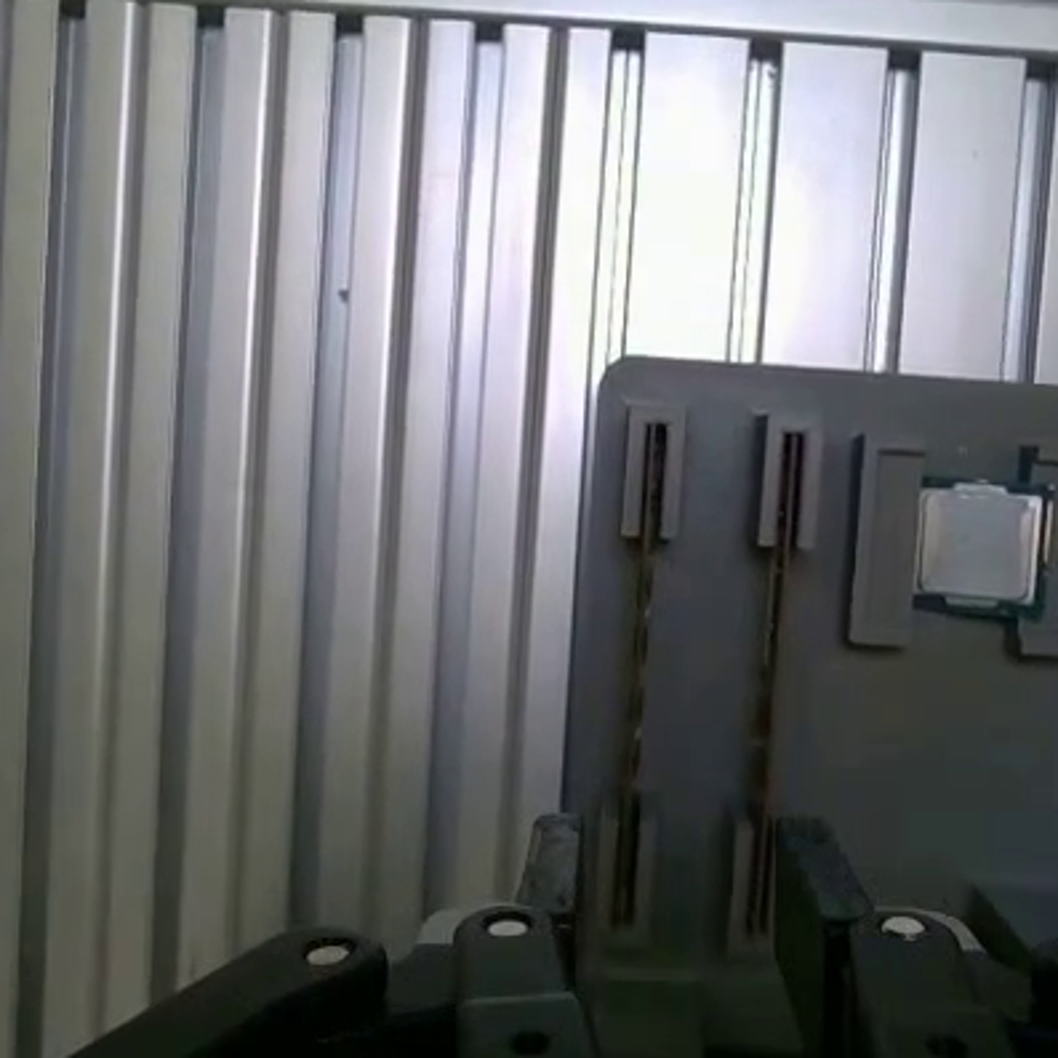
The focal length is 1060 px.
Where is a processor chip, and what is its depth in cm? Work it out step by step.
Position in the image: (982, 531)
Edge pixels: (977, 611), (985, 483)
Size in pixels = sqrt((985 - 977)^2 + (611 - 483)^2) = 128 px
True size ≈ 3.5 cm
Depth = focal length * true size / size in pixels = 1060 * 3.5 / 128 = 29.0 cm
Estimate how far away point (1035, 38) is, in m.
0.296
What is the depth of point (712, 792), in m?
0.299
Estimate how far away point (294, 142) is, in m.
0.300
